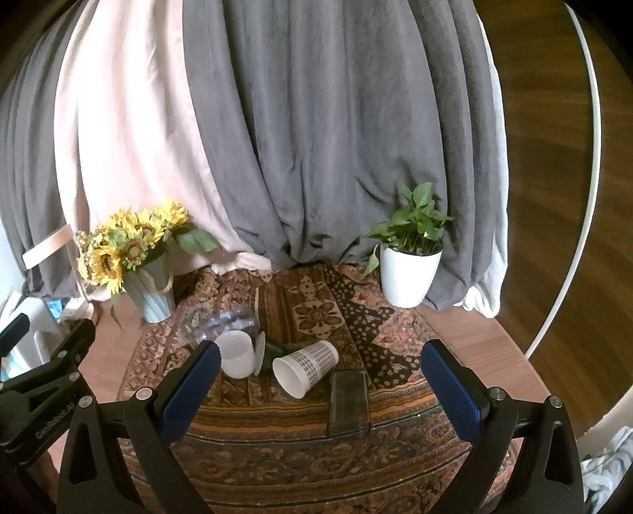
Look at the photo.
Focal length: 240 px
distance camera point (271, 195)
526 mm
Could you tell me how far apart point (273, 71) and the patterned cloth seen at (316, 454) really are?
673 mm
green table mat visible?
No
